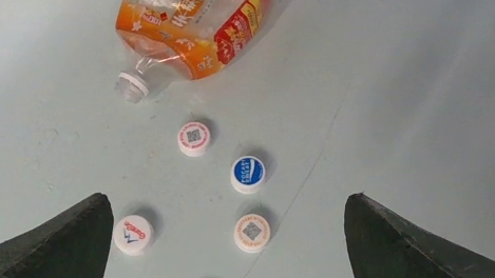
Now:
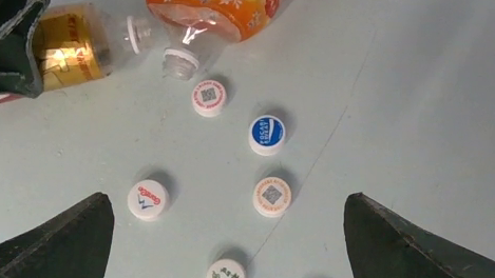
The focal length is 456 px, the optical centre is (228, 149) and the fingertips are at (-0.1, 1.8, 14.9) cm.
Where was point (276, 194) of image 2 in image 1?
[256, 231]
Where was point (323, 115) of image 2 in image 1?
[300, 157]
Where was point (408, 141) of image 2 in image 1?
[381, 183]
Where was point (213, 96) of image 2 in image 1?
[198, 137]
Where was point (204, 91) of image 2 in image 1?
[189, 132]
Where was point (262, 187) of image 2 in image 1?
[242, 224]
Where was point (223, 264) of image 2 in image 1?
out of view
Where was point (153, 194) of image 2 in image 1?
[138, 229]
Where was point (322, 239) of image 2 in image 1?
[299, 274]
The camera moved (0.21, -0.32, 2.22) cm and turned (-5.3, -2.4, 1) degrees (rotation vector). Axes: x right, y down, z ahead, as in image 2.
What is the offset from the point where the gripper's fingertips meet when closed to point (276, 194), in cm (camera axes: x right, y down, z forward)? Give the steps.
In image 1: (256, 231)
Lens distortion: small
With the camera's turn undone = (256, 231) rotated by (5.3, 2.4, -1) degrees = (276, 188)
Parallax in y = 188 - 194 = -6 px, too small to triangulate
Depth by eye ≈ 34.6 cm
Right of the camera = (x - centre x) * depth / focal length = (276 - 228) * 34.6 / 456 = 3.6 cm
Down from the camera = (y - centre y) * depth / focal length = (194 - 149) * 34.6 / 456 = 3.4 cm
Offset = (right, down, depth) - fingertips = (3.6, 3.4, 34.6) - (-0.1, 1.8, 14.9) = (3.7, 1.6, 19.7) cm
Between the fingers? no
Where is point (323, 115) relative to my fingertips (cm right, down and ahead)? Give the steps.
In image 1: (300, 157)
Lens distortion: small
With the camera's turn undone = (300, 157) rotated by (5.3, 2.4, -1) degrees = (320, 113)
Parallax in x = 320 - 323 = -3 px, too small to triangulate
Depth by eye ≈ 37.5 cm
Right of the camera = (x - centre x) * depth / focal length = (323 - 228) * 37.5 / 456 = 7.8 cm
Down from the camera = (y - centre y) * depth / focal length = (115 - 149) * 37.5 / 456 = -2.8 cm
Offset = (right, down, depth) - fingertips = (7.8, -2.8, 37.5) - (-0.1, 1.8, 14.9) = (7.9, -4.6, 22.6) cm
Between the fingers? no
